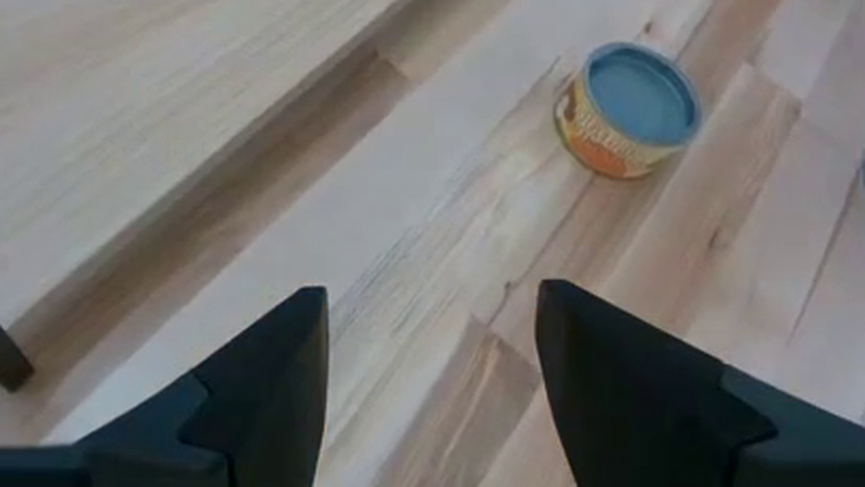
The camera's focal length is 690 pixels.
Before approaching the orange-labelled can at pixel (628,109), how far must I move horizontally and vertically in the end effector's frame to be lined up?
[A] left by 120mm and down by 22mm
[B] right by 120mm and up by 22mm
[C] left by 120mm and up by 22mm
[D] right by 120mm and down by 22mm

D

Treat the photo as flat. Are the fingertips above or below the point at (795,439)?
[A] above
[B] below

A

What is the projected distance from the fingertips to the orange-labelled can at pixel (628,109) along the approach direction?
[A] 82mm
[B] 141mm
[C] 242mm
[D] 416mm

C

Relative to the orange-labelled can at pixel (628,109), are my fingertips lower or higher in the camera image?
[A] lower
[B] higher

A

